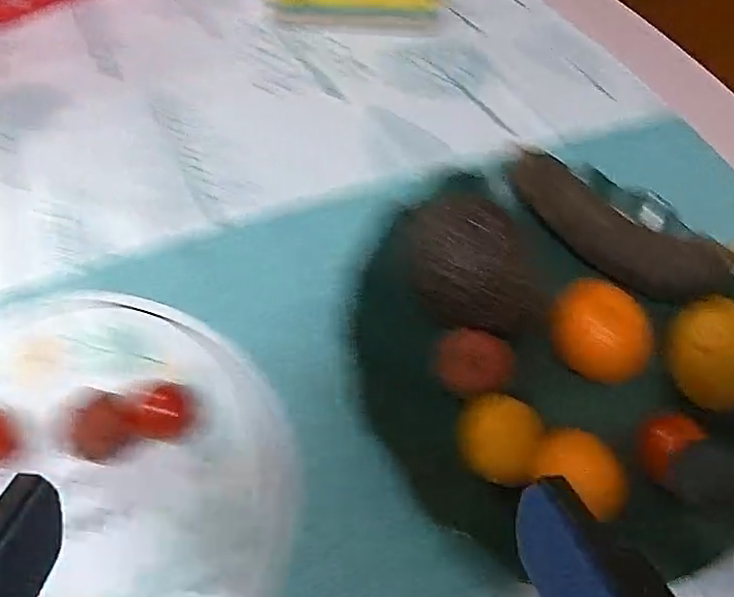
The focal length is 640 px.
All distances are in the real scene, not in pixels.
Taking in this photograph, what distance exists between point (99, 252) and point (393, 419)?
0.185 meters

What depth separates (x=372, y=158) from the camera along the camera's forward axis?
39.2 centimetres

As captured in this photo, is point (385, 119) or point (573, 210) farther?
point (385, 119)

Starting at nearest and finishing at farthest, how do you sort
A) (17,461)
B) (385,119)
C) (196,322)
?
(17,461), (196,322), (385,119)

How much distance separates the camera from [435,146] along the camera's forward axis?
0.404 metres

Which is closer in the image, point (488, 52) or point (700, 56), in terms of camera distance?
point (488, 52)

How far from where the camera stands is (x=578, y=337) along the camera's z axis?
0.920ft

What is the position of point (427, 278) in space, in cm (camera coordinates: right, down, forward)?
(2.7, -0.9, 28.0)

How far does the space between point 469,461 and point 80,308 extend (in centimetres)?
20.5

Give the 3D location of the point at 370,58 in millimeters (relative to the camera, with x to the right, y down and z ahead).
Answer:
(6, -182, 463)

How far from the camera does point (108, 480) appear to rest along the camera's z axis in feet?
0.825

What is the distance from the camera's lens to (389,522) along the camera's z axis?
0.256 m

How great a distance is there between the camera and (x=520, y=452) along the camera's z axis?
0.249 metres

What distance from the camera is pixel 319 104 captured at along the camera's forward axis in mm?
421

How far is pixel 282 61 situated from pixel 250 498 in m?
0.326

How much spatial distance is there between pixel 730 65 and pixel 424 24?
1.643 m

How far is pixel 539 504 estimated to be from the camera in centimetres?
10.7

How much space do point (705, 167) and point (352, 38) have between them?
11.56 inches

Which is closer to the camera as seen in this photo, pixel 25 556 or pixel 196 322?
pixel 25 556

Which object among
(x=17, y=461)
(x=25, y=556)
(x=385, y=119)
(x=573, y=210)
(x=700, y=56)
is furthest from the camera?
(x=700, y=56)

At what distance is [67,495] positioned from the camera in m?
0.244

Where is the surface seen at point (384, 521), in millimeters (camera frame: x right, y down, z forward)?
(9, 93, 256)

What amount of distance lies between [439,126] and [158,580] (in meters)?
0.324
